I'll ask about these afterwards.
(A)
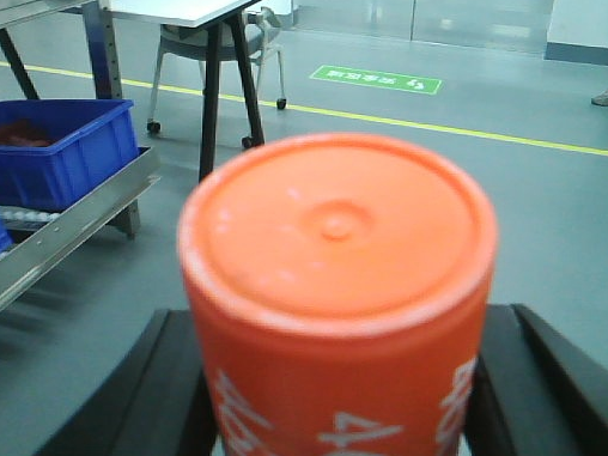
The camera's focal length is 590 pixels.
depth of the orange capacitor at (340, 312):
0.07 metres
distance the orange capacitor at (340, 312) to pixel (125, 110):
1.64 metres
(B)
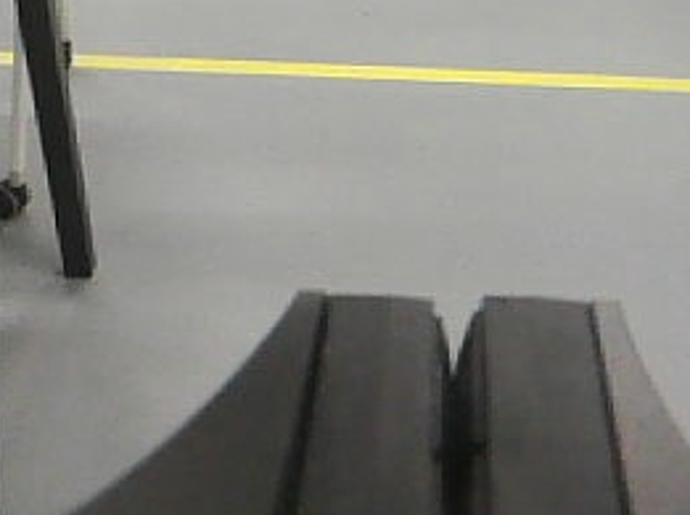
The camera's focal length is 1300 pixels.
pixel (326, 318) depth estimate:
0.11 metres
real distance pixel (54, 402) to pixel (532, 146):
0.91 metres
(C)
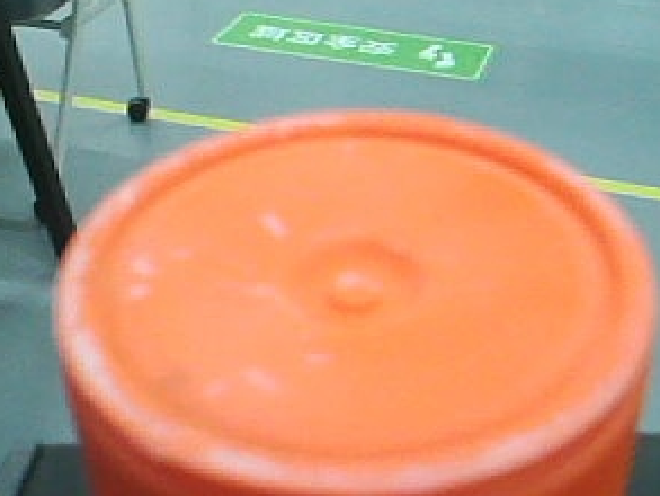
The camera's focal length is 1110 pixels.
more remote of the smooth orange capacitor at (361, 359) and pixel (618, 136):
pixel (618, 136)
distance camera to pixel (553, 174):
0.09 metres
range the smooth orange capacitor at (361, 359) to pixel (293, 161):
0.02 metres
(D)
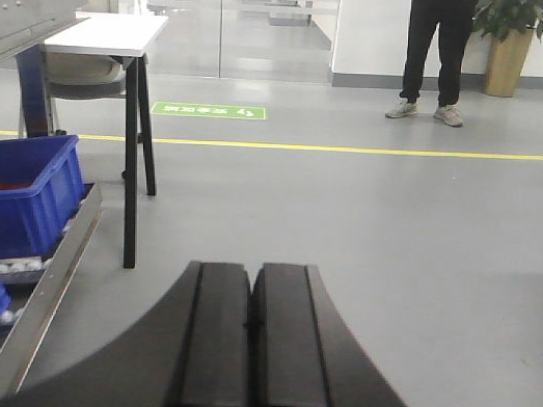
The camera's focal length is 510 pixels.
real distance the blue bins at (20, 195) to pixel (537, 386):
1.34 metres
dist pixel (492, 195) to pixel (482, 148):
0.66 metres
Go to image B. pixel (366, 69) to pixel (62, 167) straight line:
0.85 metres
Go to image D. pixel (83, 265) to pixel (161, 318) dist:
1.72 metres
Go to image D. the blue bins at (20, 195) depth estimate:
1.04 metres
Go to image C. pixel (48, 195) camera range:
1.87 metres
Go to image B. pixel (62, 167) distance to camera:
1.62 metres
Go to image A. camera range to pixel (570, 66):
3.60 metres
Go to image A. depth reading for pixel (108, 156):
1.57 metres
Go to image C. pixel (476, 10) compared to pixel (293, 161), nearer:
pixel (293, 161)
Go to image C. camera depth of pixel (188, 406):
0.07 metres
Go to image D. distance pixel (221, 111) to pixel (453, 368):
2.31 metres
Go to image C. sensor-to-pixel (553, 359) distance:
0.07 metres
